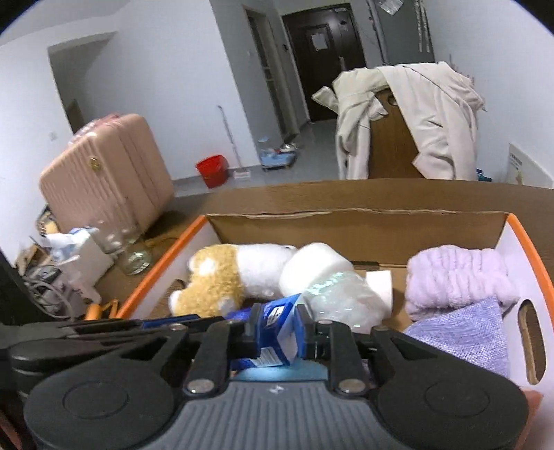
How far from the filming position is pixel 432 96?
2.046 ft

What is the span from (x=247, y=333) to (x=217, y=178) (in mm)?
2773

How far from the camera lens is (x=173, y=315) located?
0.212m

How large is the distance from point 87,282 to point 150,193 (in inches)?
8.26

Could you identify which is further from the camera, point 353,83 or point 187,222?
point 353,83

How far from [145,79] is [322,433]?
11.193 ft

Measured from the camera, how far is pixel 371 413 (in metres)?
0.046

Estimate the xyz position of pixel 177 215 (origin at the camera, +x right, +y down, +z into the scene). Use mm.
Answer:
(-208, -72, 504)

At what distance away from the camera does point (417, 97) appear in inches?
25.68

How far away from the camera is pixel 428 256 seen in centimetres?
18.9

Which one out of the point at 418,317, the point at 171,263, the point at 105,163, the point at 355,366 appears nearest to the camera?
the point at 355,366

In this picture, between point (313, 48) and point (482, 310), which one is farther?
point (313, 48)

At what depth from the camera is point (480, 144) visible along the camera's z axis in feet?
3.961

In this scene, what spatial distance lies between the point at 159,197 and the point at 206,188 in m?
2.395

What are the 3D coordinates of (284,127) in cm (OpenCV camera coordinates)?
(9.8, -178.5, 345.0)

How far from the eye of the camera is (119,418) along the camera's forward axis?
0.038m

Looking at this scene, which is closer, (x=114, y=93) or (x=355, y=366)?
(x=355, y=366)

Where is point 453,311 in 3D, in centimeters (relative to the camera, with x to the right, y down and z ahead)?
(13.8, 4.8, 16.4)

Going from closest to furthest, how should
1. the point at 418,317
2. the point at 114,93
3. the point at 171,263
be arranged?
1. the point at 418,317
2. the point at 171,263
3. the point at 114,93

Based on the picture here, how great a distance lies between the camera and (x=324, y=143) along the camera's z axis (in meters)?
3.071

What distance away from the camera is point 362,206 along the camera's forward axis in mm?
355

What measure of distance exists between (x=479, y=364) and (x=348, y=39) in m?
4.652

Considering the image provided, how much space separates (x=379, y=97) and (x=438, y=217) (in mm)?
753
